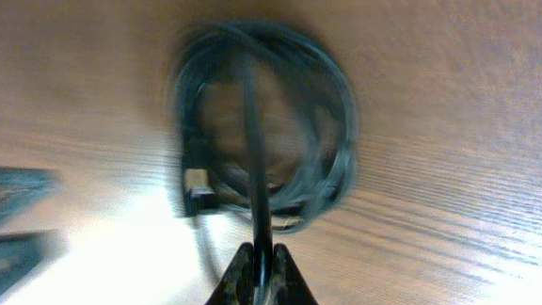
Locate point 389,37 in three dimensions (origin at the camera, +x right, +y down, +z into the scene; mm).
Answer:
(64, -62, 166)

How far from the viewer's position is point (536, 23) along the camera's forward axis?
0.139m

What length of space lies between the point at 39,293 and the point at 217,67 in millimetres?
518

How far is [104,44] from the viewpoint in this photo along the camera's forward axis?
0.868ft

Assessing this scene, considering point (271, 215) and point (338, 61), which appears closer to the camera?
point (338, 61)

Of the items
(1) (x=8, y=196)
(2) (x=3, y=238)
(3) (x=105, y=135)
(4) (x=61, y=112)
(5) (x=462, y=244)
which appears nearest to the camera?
(2) (x=3, y=238)

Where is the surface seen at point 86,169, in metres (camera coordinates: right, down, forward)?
(-0.203, 0.019, 0.327)

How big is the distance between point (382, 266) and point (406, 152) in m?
0.080

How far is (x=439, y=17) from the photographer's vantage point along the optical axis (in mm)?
154

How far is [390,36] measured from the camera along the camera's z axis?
16.6 centimetres

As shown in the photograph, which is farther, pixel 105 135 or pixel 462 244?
pixel 105 135

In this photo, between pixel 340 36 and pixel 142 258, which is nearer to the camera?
pixel 340 36

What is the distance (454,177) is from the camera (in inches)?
6.68

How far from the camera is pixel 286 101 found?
0.199 m

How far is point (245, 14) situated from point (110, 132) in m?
0.181

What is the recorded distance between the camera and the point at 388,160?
7.22 inches

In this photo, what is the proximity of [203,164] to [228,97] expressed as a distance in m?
0.057

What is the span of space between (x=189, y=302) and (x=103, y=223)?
0.439ft

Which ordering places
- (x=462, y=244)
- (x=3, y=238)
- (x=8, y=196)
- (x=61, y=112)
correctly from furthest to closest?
1. (x=61, y=112)
2. (x=8, y=196)
3. (x=462, y=244)
4. (x=3, y=238)

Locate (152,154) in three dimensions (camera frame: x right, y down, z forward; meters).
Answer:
(-0.107, 0.002, 0.273)

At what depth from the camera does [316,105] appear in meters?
0.191

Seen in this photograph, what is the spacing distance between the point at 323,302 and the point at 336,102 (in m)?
0.151

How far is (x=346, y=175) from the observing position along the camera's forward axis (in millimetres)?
195
